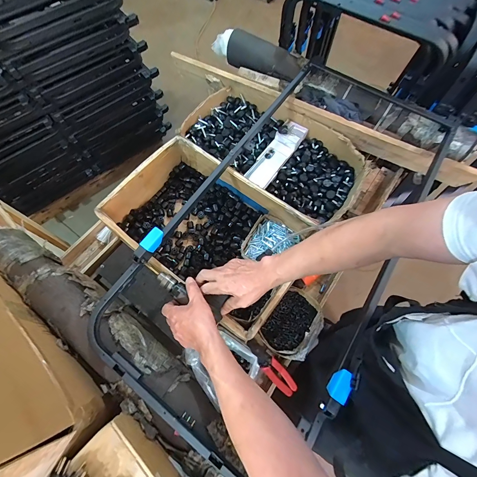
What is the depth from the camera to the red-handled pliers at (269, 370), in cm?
73.2
